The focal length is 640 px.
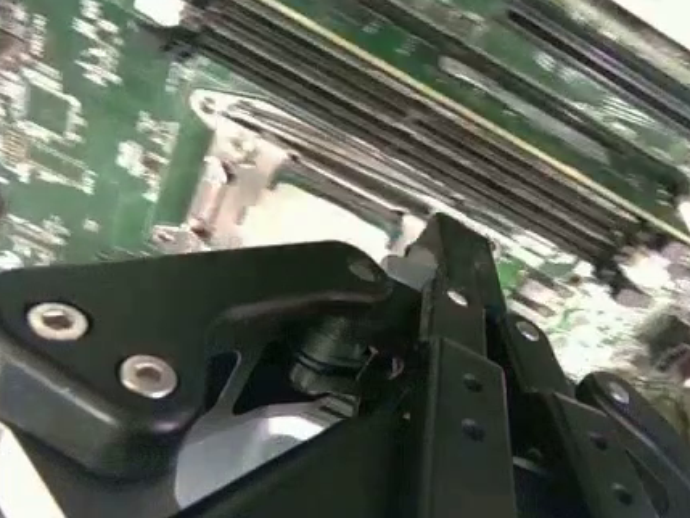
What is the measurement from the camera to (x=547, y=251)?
0.19 m

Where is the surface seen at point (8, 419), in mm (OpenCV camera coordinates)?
(-36, 18, 72)

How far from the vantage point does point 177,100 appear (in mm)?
188

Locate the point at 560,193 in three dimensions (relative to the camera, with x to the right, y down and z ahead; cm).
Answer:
(6.0, -1.8, 17.3)

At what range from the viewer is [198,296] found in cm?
8.9

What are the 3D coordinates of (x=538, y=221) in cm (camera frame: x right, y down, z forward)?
(5.6, -1.1, 18.1)

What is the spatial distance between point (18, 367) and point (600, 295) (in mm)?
169

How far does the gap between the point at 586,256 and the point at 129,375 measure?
149mm

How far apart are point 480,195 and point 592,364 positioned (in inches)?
3.09

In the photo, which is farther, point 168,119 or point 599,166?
point 168,119

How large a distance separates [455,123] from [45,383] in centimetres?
12.7

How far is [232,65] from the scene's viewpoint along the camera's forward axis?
0.576 ft

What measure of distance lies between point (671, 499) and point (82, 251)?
0.699 feet

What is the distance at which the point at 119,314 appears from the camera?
3.13 inches

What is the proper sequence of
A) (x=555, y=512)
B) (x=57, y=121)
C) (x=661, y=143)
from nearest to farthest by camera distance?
(x=555, y=512) → (x=661, y=143) → (x=57, y=121)

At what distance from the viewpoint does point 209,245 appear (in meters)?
0.22

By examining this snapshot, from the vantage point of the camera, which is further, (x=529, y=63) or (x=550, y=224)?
(x=550, y=224)

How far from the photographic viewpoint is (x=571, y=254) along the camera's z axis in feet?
0.61

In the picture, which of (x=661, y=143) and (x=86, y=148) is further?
(x=86, y=148)

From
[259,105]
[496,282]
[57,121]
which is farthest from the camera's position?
[57,121]

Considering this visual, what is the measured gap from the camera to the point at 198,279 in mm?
92

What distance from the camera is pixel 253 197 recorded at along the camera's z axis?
200mm

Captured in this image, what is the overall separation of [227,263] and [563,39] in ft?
0.33
